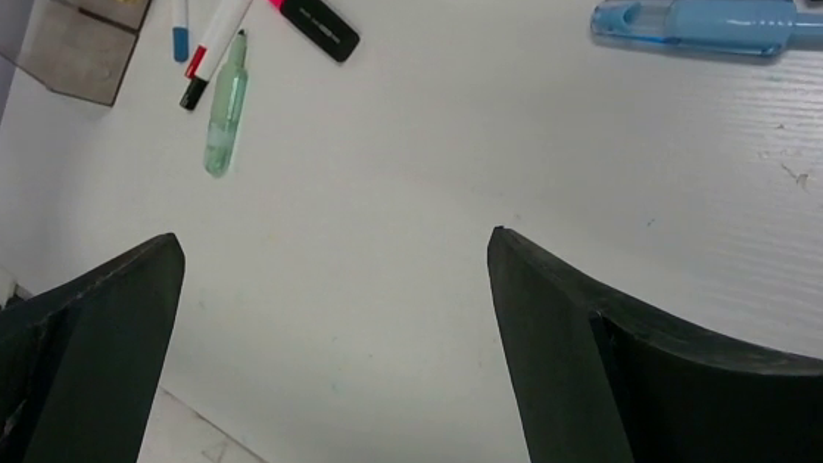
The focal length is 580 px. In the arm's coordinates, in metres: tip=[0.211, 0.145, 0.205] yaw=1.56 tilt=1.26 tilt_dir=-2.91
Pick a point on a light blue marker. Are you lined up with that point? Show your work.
Light blue marker: at (745, 24)
Spot straight below the gripper: (569, 292)
Gap right in the picture ~ 0.096 m
Gap up in the picture ~ 0.106 m
Picture right, in the arm's axes = (cos(yaw), sin(yaw)) = (cos(1.56), sin(1.56)) = (0.011, 1.000)
Picture up, in the arm's axes = (-sin(yaw), cos(yaw)) = (-1.000, 0.011)
Move = gap right * picture right + gap up * picture up = 0.096 * (0.011, 1.000) + 0.106 * (-1.000, 0.011) = (-0.105, 0.097) m
Target = tip + move = (0.211, 0.145) + (-0.105, 0.097) = (0.106, 0.242) m
Length of the move = sqrt((-0.105)**2 + 0.097**2) = 0.143 m
Lined up (within 0.02 m)? 0.143 >= 0.02, so no
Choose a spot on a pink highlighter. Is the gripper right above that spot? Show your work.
Pink highlighter: at (304, 9)
Spot straight below the gripper: (569, 292)
Gap right in the picture ~ -0.154 m
Gap up in the picture ~ 0.207 m
Picture right, in the arm's axes = (cos(yaw), sin(yaw)) = (cos(1.56), sin(1.56)) = (0.011, 1.000)
Picture up, in the arm's axes = (-sin(yaw), cos(yaw)) = (-1.000, 0.011)
Move = gap right * picture right + gap up * picture up = -0.154 * (0.011, 1.000) + 0.207 * (-1.000, 0.011) = (-0.209, -0.152) m
Target = tip + move = (0.211, 0.145) + (-0.209, -0.152) = (0.002, -0.007) m
Length of the move = sqrt((-0.209)**2 + (-0.152)**2) = 0.258 m
Lined up (within 0.02 m)? 0.258 >= 0.02, so no
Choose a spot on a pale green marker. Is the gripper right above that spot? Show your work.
Pale green marker: at (231, 78)
Spot straight below the gripper: (569, 292)
Gap right in the picture ~ -0.233 m
Gap up in the picture ~ 0.177 m
Picture right, in the arm's axes = (cos(yaw), sin(yaw)) = (cos(1.56), sin(1.56)) = (0.011, 1.000)
Picture up, in the arm's axes = (-sin(yaw), cos(yaw)) = (-1.000, 0.011)
Move = gap right * picture right + gap up * picture up = -0.233 * (0.011, 1.000) + 0.177 * (-1.000, 0.011) = (-0.180, -0.231) m
Target = tip + move = (0.211, 0.145) + (-0.180, -0.231) = (0.031, -0.086) m
Length of the move = sqrt((-0.180)**2 + (-0.231)**2) = 0.293 m
Lined up (within 0.02 m)? 0.293 >= 0.02, so no
